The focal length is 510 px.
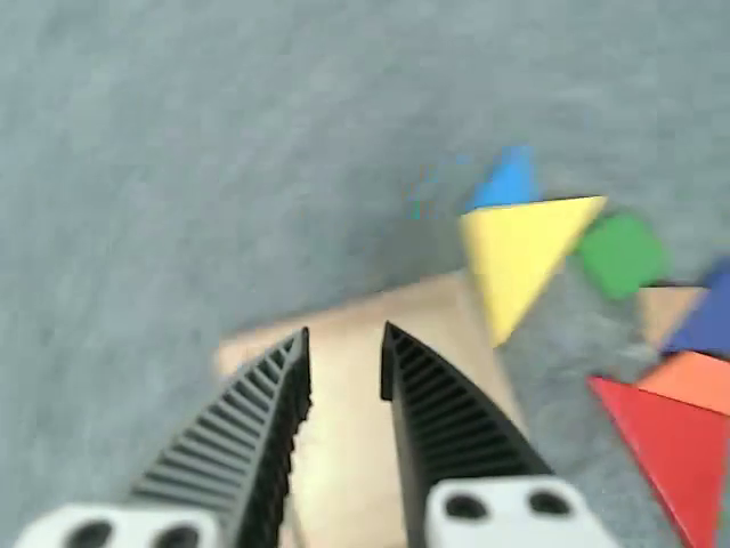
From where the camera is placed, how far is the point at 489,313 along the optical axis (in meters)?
0.245

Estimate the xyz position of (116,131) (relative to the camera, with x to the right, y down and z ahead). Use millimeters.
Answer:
(-122, -71, 255)

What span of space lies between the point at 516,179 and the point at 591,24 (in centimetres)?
10.8

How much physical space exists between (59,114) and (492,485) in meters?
0.269

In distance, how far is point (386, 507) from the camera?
0.229 meters

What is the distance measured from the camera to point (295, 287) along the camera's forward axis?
247 millimetres

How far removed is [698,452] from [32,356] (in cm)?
30.7

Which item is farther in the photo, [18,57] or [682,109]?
[682,109]

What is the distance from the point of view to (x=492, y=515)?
0.072 metres

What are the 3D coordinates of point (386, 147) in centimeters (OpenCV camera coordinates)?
(1.2, -6.6, 26.6)

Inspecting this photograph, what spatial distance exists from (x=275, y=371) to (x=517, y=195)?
0.191m

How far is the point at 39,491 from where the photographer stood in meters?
0.220

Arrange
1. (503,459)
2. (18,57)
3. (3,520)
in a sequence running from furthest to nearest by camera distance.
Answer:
(18,57), (3,520), (503,459)

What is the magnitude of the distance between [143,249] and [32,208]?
0.055 metres

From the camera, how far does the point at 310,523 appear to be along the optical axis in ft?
0.738

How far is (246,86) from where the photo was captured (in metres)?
0.267

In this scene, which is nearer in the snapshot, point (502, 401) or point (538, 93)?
point (502, 401)

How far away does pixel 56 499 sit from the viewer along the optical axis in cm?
22.0

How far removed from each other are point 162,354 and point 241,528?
0.177 meters

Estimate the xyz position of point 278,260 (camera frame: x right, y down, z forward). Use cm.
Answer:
(-4.1, -0.7, 24.9)

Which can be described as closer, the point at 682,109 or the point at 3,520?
the point at 3,520

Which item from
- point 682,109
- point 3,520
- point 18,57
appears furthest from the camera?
point 682,109

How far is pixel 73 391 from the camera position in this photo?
229mm
